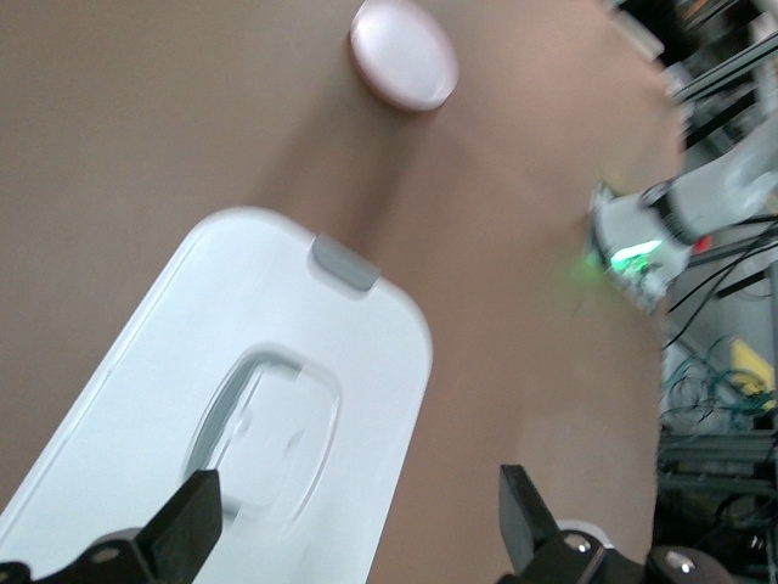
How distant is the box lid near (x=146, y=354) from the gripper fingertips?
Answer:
22.6 cm.
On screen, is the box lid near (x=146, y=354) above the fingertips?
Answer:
Yes.
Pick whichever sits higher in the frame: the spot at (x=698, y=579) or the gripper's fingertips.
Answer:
The gripper's fingertips.
